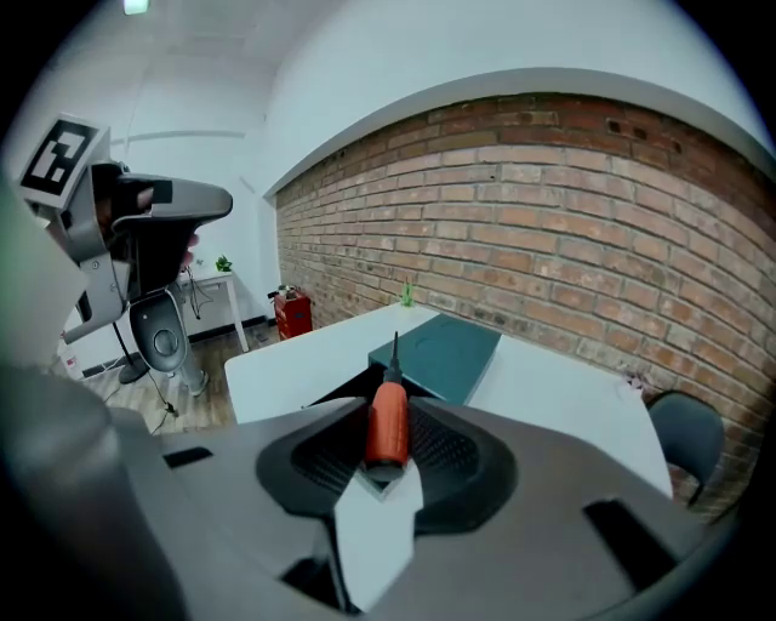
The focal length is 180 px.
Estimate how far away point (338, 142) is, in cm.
62.7
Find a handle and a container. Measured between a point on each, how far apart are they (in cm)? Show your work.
Handle: pixel (388, 423), depth ≈ 9.7 cm
Container: pixel (444, 352), depth ≈ 27.6 cm
Gap across the image ≈ 8.6 cm
Depth gap = 27.6 - 9.7 = 17.9 cm
Straight-line distance = √(gap across the image² + depth gap²) = √(8.6² + 17.9²) = 19.9 cm
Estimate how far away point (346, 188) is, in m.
0.792
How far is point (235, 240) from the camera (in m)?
1.420
